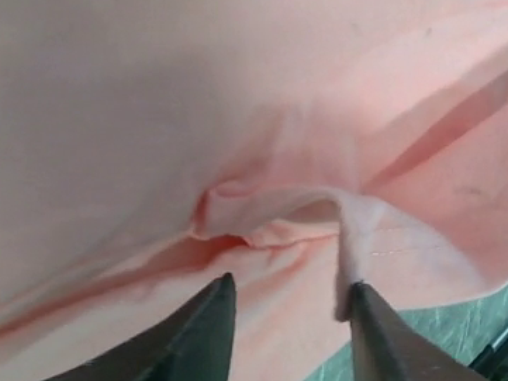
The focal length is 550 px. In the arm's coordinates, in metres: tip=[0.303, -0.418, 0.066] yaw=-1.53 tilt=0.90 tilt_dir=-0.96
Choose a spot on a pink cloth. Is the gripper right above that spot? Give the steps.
Pink cloth: pixel (148, 55)
Spot straight below the gripper: (203, 244)
Offset right in the picture ≈ -0.011 m
Offset up in the picture ≈ 0.058 m
Picture right, in the arm's axes = (cos(yaw), sin(yaw)) = (cos(-1.53), sin(-1.53)) = (0.041, -0.999)
Picture up, in the arm's axes = (-sin(yaw), cos(yaw)) = (0.999, 0.041)
Move = offset right × picture right + offset up × picture up = -0.011 × (0.041, -0.999) + 0.058 × (0.999, 0.041) = (0.057, 0.013) m
Target = tip + move = (0.303, -0.418) + (0.057, 0.013) = (0.360, -0.405) m
Length of the move = √(0.057² + 0.013²) = 0.058 m
Lined up (within 0.02 m)? 0.058 ≥ 0.02, so no
